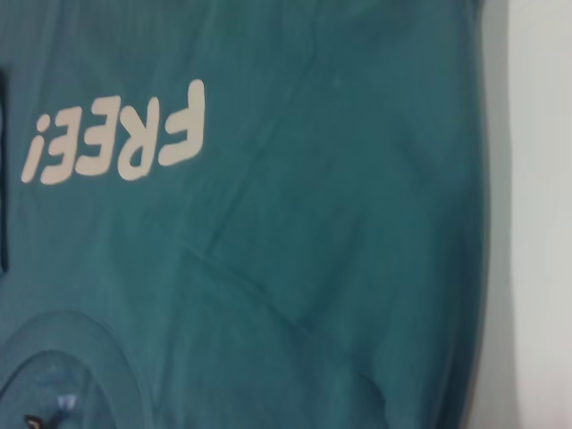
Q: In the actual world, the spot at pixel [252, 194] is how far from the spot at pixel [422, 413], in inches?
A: 5.1 in
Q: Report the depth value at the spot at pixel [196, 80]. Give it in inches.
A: 12.5 in
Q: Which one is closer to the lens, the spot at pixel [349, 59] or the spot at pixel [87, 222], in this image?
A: the spot at pixel [349, 59]
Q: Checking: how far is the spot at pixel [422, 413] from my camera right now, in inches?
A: 7.9 in
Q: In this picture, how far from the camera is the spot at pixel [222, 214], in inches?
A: 11.0 in
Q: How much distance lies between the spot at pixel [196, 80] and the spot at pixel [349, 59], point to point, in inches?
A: 4.1 in
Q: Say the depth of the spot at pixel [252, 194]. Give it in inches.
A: 10.7 in
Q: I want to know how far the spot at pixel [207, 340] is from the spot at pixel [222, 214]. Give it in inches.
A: 2.5 in
